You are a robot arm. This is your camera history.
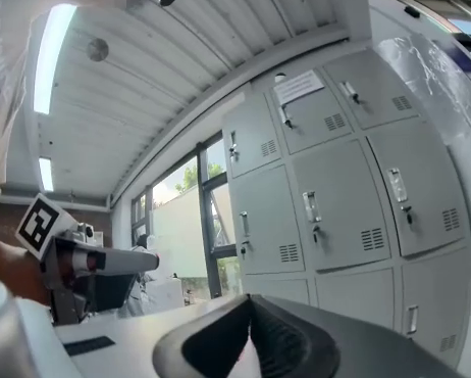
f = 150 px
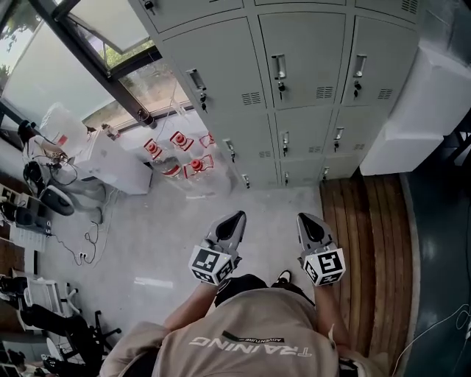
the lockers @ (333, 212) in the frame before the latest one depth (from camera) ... 0.450 m.
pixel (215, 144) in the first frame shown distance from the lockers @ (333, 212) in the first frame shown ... 2.001 m.
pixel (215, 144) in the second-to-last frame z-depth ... 2.220 m.
